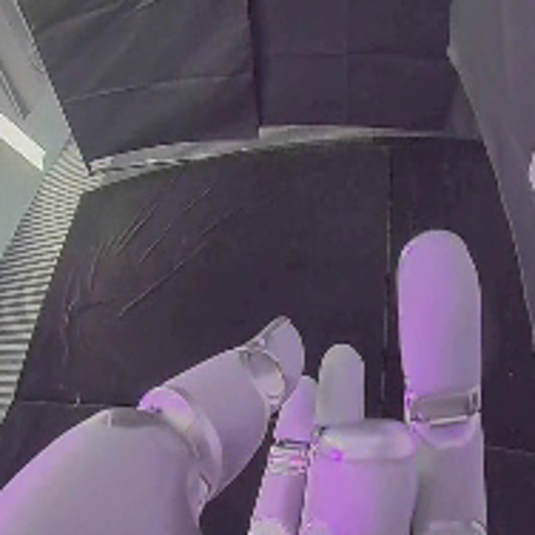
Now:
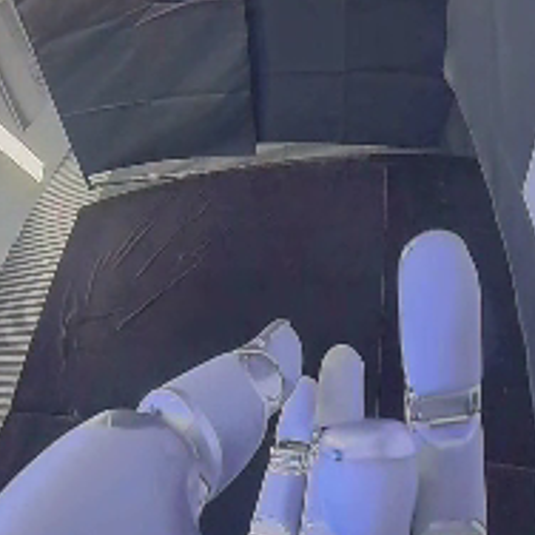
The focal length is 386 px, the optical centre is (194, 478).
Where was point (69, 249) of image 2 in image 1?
[72, 235]
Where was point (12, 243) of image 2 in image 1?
[14, 231]
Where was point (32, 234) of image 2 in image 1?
[33, 222]
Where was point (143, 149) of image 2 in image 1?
[145, 134]
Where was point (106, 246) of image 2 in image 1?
[108, 232]
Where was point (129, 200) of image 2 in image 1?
[131, 186]
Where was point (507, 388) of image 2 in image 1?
[513, 372]
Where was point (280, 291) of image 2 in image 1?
[284, 273]
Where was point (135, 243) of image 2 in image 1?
[137, 228]
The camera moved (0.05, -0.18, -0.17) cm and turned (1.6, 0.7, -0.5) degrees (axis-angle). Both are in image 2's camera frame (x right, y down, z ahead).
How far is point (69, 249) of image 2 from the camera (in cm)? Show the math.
Same point in image 1: (72, 235)
Lens distortion: too large to triangulate
Depth by eye: about 124.8 cm
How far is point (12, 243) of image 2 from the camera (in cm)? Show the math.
Same point in image 1: (14, 231)
Lens distortion: too large to triangulate
Depth by eye: about 144.5 cm
